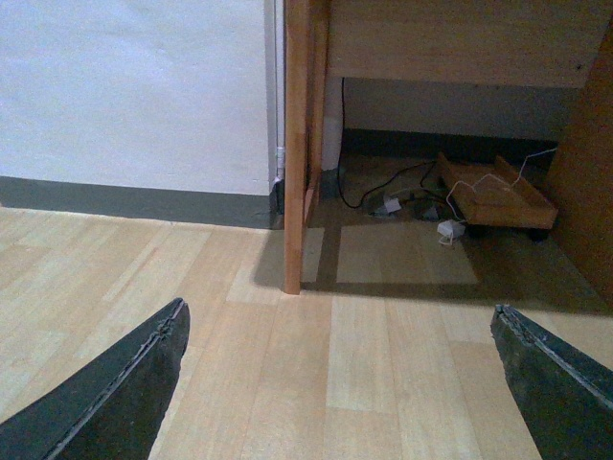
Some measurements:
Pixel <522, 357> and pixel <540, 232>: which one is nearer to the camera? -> Pixel <522, 357>.
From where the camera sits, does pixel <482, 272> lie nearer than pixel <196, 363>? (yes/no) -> No.
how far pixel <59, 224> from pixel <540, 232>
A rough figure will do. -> Around 1404 mm.
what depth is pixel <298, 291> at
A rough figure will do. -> Around 864 mm.
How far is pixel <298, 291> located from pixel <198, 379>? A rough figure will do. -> Around 287 mm.
